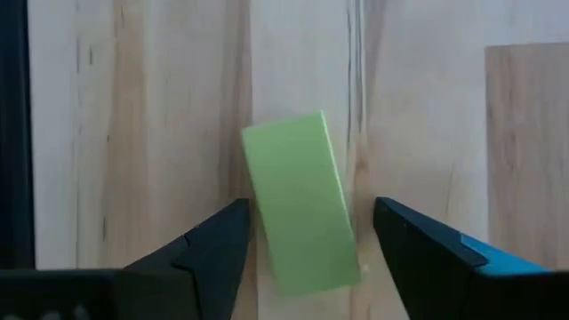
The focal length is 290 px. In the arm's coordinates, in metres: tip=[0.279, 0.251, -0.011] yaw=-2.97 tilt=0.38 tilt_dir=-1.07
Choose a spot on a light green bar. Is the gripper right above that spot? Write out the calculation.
Light green bar: at (302, 218)
Where the gripper would land: (318, 210)
Gap right in the image ≈ -0.005 m
Gap up in the image ≈ 0.001 m
Image right, in the arm's axes = (cos(yaw), sin(yaw)) = (cos(-2.97), sin(-2.97)) = (-0.985, -0.171)
Image up, in the arm's axes = (-sin(yaw), cos(yaw)) = (0.171, -0.985)
Move = gap right · image right + gap up · image up = -0.005 · (-0.985, -0.171) + 0.001 · (0.171, -0.985) = (0.005, 0.000) m
Goal = tip + move = (0.279, 0.251) + (0.005, 0.000) = (0.284, 0.251) m
Length of the move = √(0.005² + 0.000²) = 0.005 m
Lined up (within 0.02 m)? 0.005 < 0.02, so yes
